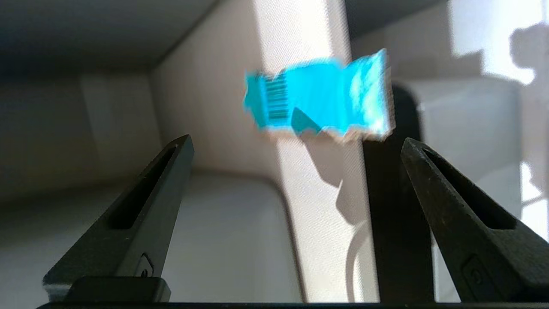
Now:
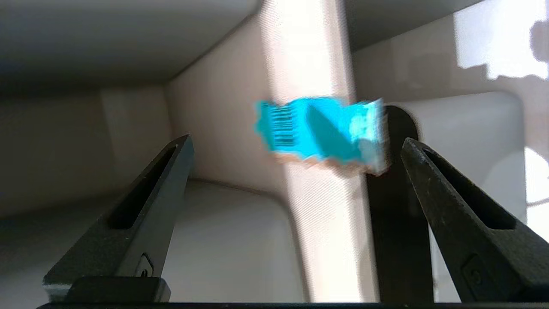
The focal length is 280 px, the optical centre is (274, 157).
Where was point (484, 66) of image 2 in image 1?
[479, 53]
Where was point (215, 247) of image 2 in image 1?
[199, 229]
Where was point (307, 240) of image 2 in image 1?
[301, 225]
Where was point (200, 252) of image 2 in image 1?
[182, 234]
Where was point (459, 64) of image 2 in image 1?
[453, 52]
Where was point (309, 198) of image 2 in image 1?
[303, 177]
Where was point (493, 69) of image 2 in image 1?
[488, 56]
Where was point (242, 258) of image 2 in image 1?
[230, 242]
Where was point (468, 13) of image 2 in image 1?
[462, 0]
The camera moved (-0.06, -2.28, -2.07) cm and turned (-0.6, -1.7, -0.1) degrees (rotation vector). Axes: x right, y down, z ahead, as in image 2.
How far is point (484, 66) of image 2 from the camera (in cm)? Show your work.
Match in image 1: (479, 53)
Lens distortion: small
Corrected for the turn = (479, 53) rotated by (0.6, 1.7, 0.1) degrees = (493, 48)
Parallax in y = 48 - 66 = -18 px
Pixels from centre = 48 - 157 = -109 px
Depth = (focal length · move down - pixels from centre · move ahead) / parallax = (280 · (-2.28) - (-109) · (-2.07)) / (-18) = (-638.4 - 225.63) / (-18) = -864.03 / (-18) = 48.0 cm
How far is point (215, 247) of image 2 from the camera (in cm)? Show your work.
Match in image 1: (199, 229)
Lens distortion: small
Corrected for the turn = (199, 229) rotated by (0.6, 1.7, 0.1) degrees = (208, 225)
Parallax in y = 225 - 247 = -22 px
Pixels from centre = 225 - 157 = 68 px
Depth = (focal length · move down - pixels from centre · move ahead) / parallax = (280 · (-2.28) - 68 · (-2.07)) / (-22) = (-638.4 - (-140.76)) / (-22) = -497.64 / (-22) = 22.6 cm
